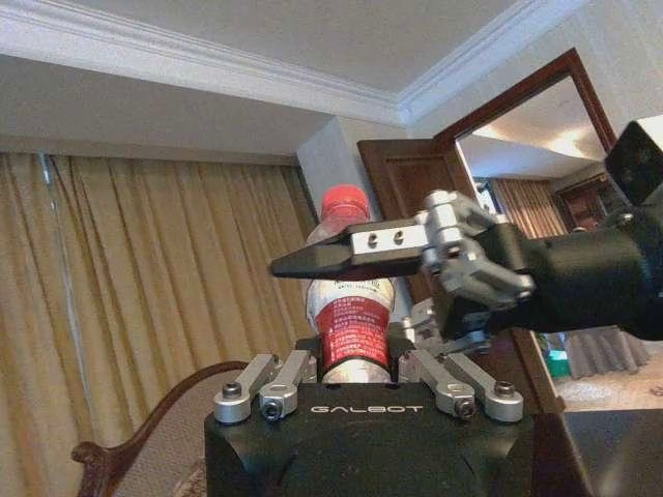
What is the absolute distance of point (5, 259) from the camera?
1813mm

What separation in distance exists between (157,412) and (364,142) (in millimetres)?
1685

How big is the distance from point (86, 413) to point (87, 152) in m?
1.312

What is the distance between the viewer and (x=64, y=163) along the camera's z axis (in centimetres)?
213.6

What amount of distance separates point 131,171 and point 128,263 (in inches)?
22.78

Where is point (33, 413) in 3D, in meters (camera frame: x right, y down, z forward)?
(-1.254, 0.668, 1.692)

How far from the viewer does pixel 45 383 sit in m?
1.744

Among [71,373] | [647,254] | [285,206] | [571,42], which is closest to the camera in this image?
[647,254]

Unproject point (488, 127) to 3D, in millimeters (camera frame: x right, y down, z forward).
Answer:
(997, -814, 2614)

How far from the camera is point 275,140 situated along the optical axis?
254.2 centimetres

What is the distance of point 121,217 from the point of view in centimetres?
225.5

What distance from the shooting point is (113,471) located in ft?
4.578

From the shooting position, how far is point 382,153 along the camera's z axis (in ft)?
7.756

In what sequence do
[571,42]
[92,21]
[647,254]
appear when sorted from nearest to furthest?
[647,254], [92,21], [571,42]

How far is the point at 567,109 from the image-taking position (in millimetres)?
2270

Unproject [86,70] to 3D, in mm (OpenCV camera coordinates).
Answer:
(-929, -691, 1521)

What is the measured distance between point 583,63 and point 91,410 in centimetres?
298.2

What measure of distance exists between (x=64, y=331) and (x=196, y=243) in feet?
2.818

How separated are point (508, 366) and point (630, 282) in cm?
246.8

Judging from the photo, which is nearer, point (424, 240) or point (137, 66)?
point (424, 240)

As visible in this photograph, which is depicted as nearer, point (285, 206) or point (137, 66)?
point (137, 66)

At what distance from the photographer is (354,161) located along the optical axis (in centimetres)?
241.5
